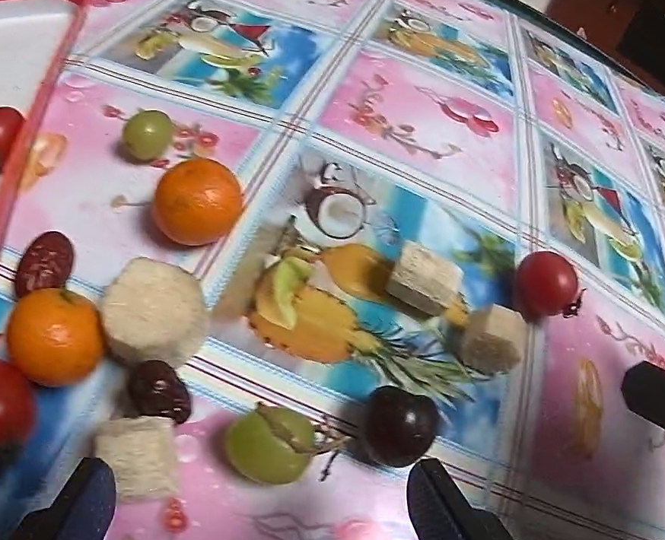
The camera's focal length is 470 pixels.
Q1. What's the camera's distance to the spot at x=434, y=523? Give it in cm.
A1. 8.6 centimetres

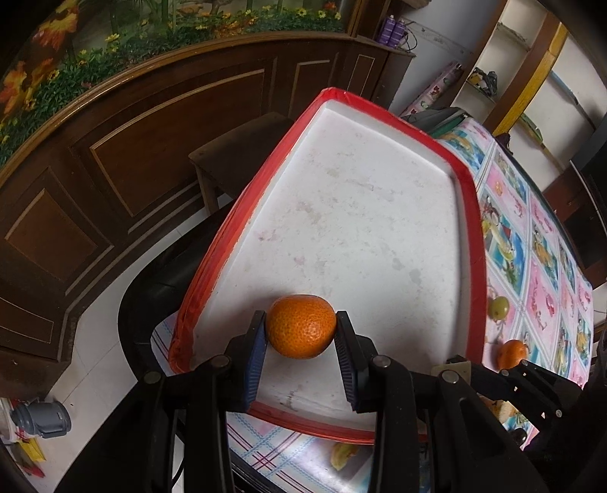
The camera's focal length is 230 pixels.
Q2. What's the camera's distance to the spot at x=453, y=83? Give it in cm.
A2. 85.6 centimetres

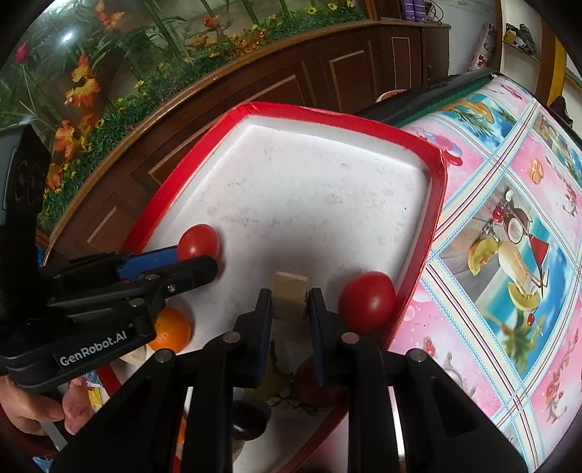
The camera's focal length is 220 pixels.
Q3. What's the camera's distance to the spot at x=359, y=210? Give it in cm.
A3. 14.7 centimetres

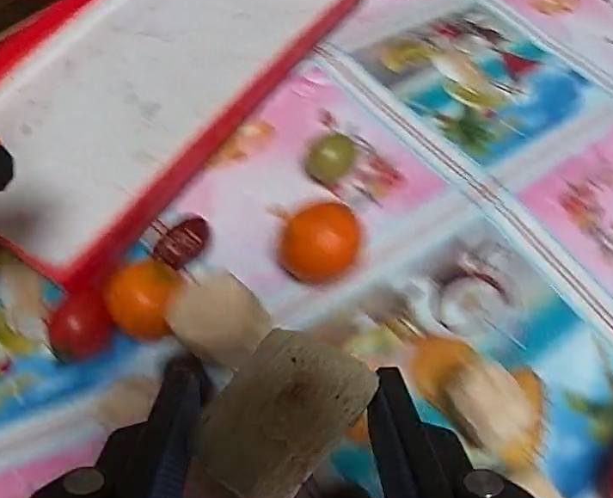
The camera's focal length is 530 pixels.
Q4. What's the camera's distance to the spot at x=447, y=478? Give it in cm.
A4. 7.8 centimetres

